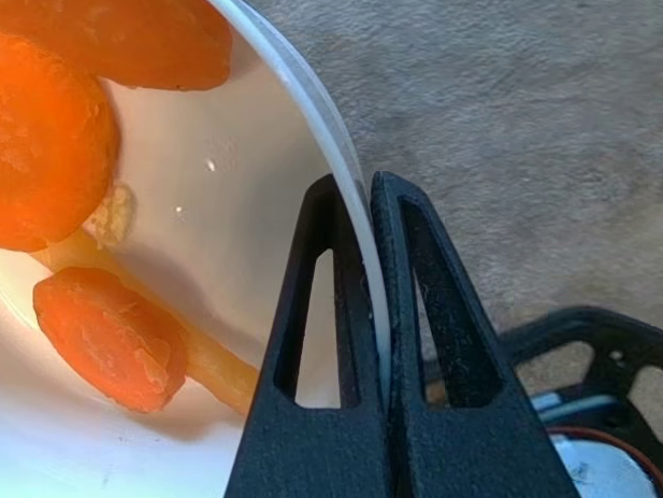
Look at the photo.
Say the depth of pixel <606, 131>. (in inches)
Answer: 31.5
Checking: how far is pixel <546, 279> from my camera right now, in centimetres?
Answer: 86.0
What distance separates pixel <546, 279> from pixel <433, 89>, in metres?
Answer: 0.272
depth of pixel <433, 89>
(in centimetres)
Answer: 79.0
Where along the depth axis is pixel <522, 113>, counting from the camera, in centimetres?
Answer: 79.7
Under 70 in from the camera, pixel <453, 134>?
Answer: Yes
